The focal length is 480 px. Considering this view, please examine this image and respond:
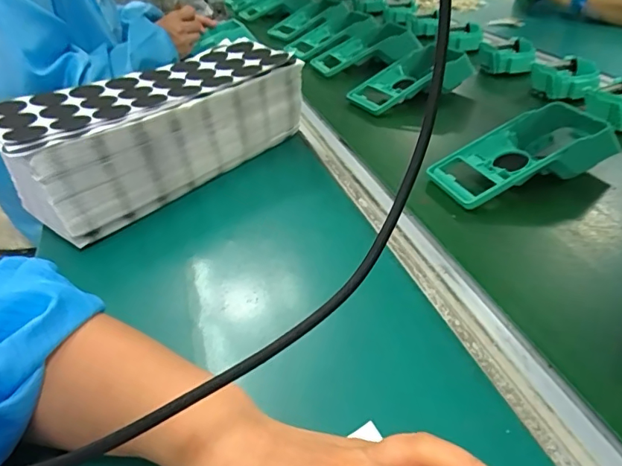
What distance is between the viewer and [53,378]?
0.861ft

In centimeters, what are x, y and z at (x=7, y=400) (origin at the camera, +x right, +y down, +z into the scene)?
(-15.3, 8.5, 25.0)

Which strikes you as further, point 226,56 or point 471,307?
point 226,56

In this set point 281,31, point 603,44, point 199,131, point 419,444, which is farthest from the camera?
point 281,31

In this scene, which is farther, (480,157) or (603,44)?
(603,44)

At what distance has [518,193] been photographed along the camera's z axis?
0.479 m

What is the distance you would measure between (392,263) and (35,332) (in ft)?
0.846

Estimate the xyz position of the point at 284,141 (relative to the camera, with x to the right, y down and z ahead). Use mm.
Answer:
(-32, -116, 612)

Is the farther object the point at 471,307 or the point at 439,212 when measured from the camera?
the point at 439,212

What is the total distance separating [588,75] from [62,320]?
27.71 inches

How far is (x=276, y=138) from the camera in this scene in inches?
23.16

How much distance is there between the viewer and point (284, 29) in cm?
106.5

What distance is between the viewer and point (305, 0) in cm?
124.2

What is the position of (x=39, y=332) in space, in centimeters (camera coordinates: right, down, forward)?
(-14.5, 5.3, 26.5)

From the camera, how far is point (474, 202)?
462 mm

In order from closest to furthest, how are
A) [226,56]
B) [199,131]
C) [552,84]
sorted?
[199,131] < [226,56] < [552,84]

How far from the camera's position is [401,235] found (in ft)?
1.428

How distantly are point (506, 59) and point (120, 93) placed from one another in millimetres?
590

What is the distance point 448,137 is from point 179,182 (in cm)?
34.0

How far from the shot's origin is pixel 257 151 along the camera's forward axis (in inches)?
22.47

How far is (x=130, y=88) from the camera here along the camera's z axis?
52.0cm

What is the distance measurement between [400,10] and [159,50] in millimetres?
590

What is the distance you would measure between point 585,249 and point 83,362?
1.275 ft
